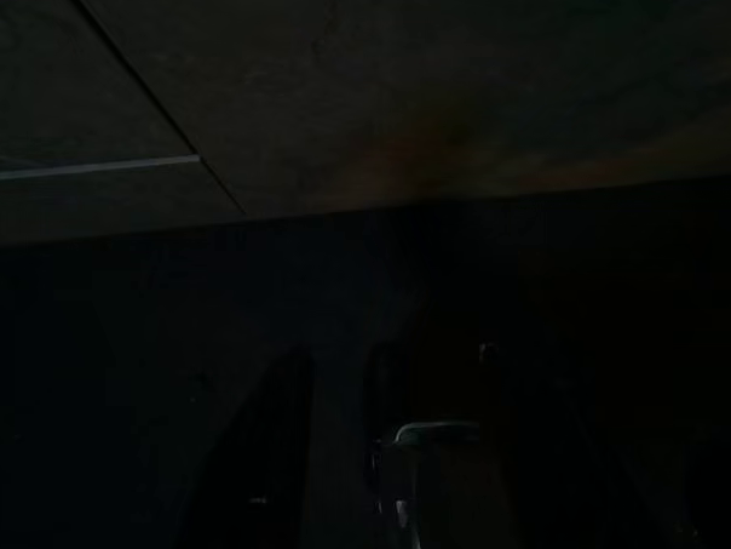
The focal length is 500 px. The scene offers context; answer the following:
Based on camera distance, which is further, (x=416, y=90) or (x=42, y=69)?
(x=416, y=90)

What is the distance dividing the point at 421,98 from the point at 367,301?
1.381 feet

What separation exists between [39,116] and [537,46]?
23.5 centimetres

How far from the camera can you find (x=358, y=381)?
0.656 m

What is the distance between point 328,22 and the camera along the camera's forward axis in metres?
0.179

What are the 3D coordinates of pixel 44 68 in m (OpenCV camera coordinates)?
(-0.126, -0.081, 0.190)

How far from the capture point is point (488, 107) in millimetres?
284

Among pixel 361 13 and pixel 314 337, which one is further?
pixel 314 337

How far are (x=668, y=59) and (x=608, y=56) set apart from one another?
38mm

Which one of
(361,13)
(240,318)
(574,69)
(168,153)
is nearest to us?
(361,13)

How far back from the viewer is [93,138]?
26.6cm

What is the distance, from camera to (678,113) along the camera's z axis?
0.337 meters

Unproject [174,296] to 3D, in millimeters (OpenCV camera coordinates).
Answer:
(-251, 29, 645)

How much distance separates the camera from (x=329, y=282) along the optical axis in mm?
657

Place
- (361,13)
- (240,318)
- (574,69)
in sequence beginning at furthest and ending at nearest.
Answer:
(240,318)
(574,69)
(361,13)

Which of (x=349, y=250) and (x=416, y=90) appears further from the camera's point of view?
(x=349, y=250)

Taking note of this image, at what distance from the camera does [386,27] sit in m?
0.187

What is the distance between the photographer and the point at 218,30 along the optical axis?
0.582 ft

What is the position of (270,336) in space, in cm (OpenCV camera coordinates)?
(-12.6, 8.3, 65.3)

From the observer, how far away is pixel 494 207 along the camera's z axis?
2.177 feet

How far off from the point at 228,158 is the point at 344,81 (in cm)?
12.8

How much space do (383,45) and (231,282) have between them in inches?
19.61

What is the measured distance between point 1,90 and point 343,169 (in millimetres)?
230
